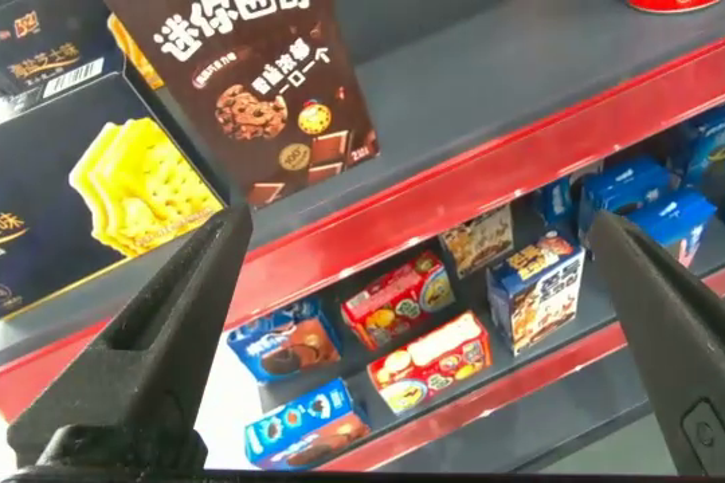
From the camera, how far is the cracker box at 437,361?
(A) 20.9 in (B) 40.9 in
A
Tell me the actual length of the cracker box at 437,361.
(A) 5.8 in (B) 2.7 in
A
